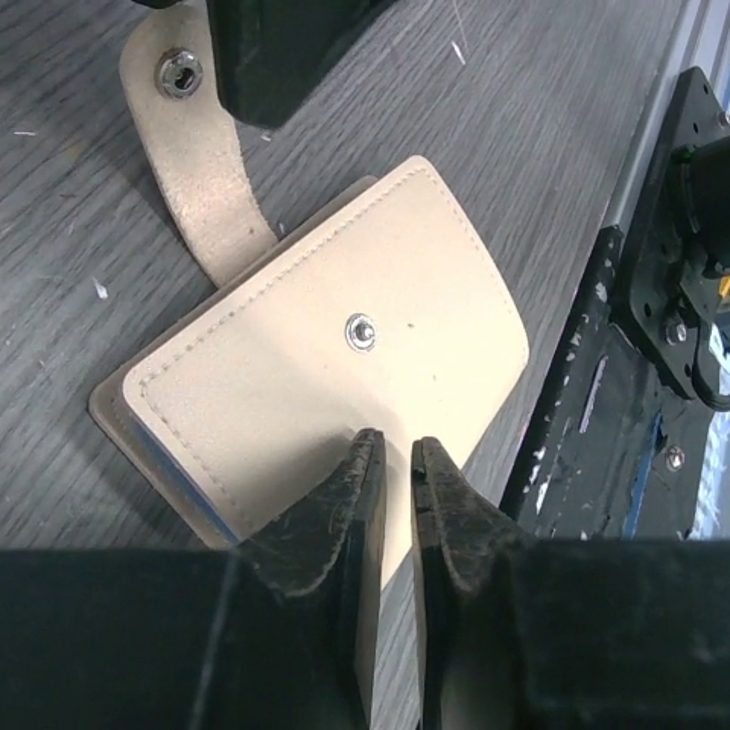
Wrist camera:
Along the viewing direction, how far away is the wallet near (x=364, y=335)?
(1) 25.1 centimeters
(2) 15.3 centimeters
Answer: 2
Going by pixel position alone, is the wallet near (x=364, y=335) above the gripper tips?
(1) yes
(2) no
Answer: 1
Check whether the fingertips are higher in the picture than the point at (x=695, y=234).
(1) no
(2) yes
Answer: 1
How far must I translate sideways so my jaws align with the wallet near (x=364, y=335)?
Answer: 0.7 centimeters to the left
